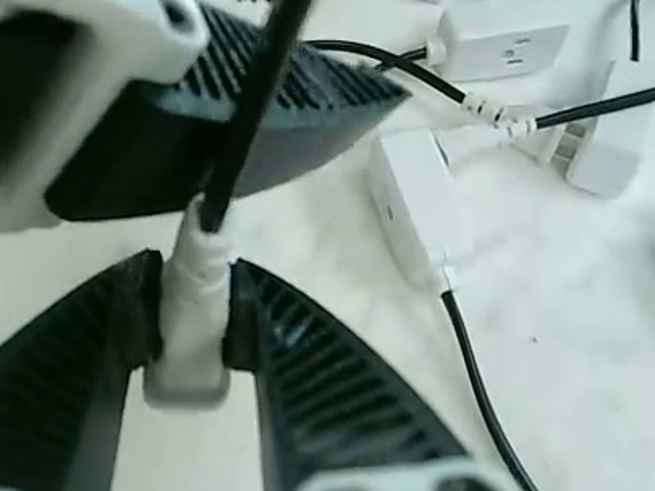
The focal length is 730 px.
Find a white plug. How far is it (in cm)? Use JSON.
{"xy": [188, 351], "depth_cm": 12.0}
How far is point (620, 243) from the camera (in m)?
0.27
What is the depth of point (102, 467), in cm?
10.0
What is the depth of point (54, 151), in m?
0.09
